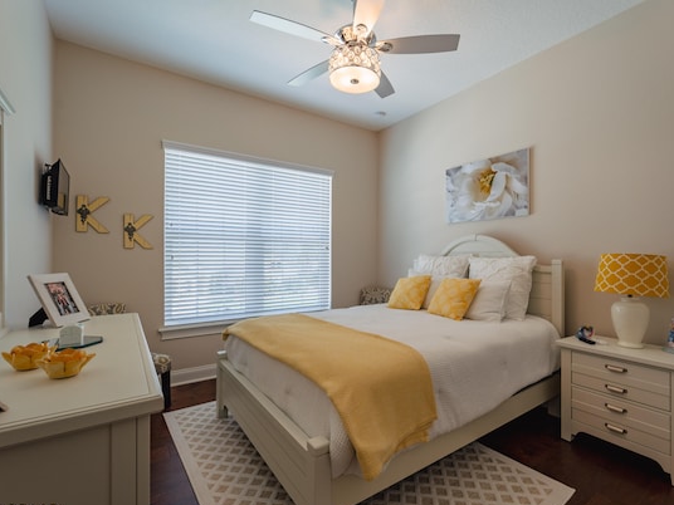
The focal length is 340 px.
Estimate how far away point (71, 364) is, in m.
0.976
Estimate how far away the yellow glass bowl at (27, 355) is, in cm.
102.6
